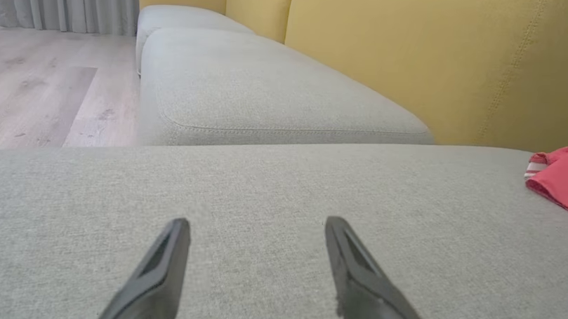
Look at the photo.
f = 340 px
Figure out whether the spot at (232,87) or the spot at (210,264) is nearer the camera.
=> The spot at (210,264)
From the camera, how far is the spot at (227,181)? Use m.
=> Approximately 0.28 m
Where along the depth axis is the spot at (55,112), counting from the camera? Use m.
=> Approximately 1.32 m
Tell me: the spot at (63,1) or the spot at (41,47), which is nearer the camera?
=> The spot at (41,47)
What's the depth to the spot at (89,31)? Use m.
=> Approximately 3.11 m
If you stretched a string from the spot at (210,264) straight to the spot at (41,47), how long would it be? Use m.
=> Approximately 2.86 m
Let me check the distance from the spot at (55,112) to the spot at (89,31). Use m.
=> Approximately 2.22 m
